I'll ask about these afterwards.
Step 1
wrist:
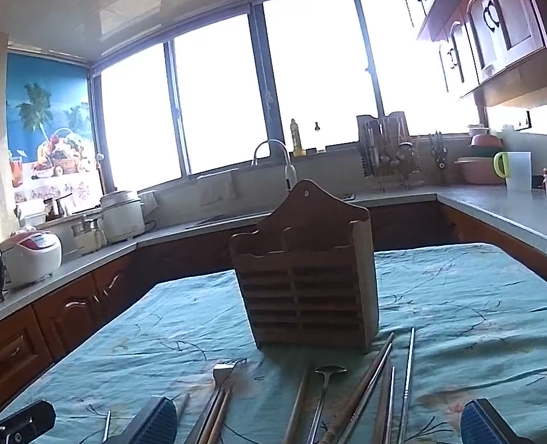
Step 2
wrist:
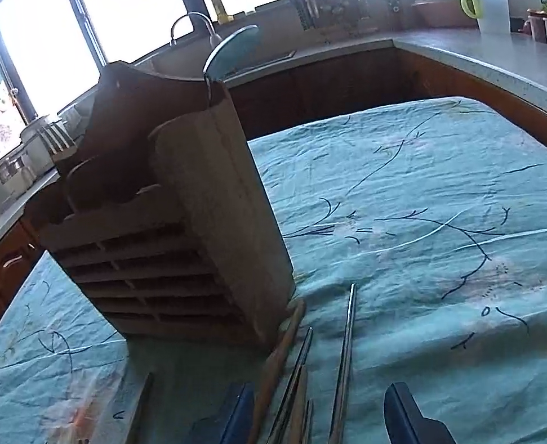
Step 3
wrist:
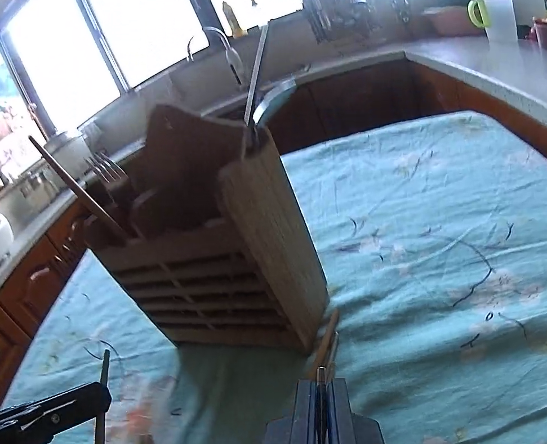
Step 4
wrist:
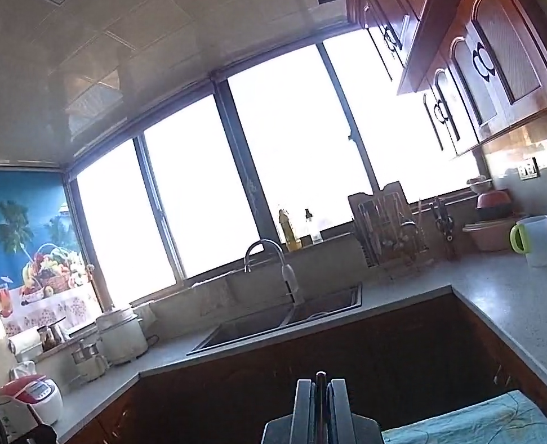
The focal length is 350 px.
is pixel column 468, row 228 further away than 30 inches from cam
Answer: Yes
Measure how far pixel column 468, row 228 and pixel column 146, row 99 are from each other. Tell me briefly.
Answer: About 81.3 inches, straight-line.
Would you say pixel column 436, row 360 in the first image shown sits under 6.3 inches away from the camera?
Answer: No
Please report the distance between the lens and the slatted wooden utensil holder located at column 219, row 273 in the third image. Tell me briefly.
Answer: 8.2 inches.
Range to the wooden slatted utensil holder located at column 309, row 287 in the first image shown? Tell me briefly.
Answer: Roughly 14.0 inches from the viewpoint.
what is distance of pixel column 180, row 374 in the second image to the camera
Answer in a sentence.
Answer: I'd estimate 8.1 inches.
